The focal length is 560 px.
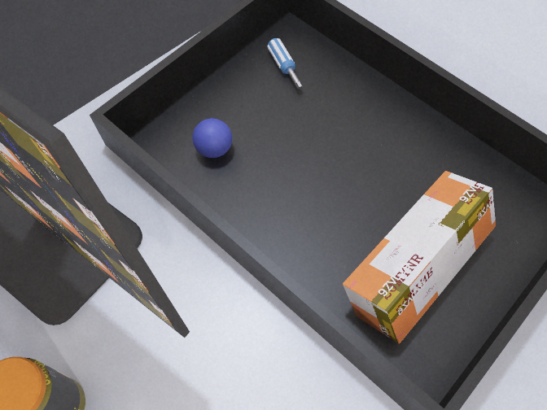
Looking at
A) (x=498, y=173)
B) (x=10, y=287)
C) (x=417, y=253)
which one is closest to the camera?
(x=417, y=253)

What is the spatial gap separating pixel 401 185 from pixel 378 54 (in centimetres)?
22.0

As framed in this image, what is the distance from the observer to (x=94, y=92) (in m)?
1.698

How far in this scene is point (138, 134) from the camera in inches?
33.49

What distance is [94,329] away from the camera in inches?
28.26

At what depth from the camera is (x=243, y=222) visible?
77.8 centimetres

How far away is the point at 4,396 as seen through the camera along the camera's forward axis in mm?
557

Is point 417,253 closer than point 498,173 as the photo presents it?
Yes

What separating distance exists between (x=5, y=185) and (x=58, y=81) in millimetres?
1282

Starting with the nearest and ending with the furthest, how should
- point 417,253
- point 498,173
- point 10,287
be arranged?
point 417,253, point 10,287, point 498,173

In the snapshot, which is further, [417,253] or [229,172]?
[229,172]

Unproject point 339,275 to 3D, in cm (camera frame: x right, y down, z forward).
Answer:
(8.7, 9.4, 73.7)

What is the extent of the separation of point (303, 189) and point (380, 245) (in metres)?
0.163

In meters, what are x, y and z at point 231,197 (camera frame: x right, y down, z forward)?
(-0.060, -0.011, 0.796)

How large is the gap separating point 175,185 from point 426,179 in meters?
0.357

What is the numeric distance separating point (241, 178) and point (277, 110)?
13.2 centimetres

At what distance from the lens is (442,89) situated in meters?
0.814

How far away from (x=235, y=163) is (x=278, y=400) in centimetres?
34.0

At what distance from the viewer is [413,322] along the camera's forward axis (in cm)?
67.0

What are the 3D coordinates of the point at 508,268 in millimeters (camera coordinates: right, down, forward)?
(315, 85, 734)

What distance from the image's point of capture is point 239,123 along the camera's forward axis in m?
0.855

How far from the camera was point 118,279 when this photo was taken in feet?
1.771

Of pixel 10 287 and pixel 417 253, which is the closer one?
pixel 417 253
